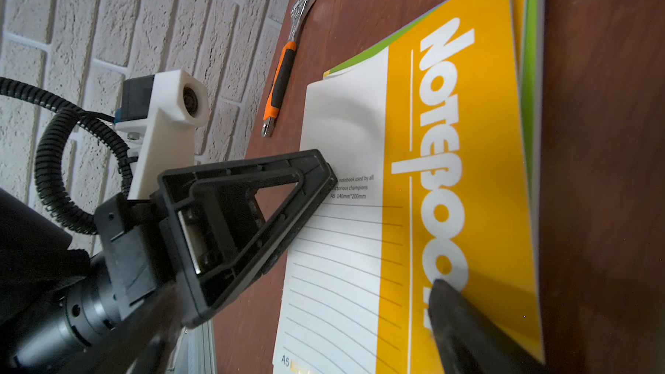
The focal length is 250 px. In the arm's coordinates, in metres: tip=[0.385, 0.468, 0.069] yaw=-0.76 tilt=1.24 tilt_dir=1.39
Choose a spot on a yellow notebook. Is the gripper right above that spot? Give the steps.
Yellow notebook: pixel (413, 118)
Spot straight below the gripper: (401, 293)
Error right in the picture ≈ 0.025 m
Error up in the picture ≈ 0.078 m
Picture right, in the arm's axes = (cos(yaw), sin(yaw)) = (cos(-0.76), sin(-0.76)) = (0.725, -0.689)
Picture up, in the arm's axes = (-sin(yaw), cos(yaw)) = (0.689, 0.725)
Move = error right · picture right + error up · picture up = 0.025 · (0.725, -0.689) + 0.078 · (0.689, 0.725) = (0.072, 0.039) m
Goal = tip + move = (0.385, 0.468) + (0.072, 0.039) = (0.457, 0.507) m
Length of the move = √(0.072² + 0.039²) = 0.082 m
Lined up (within 0.02 m)? 0.082 ≥ 0.02, so no
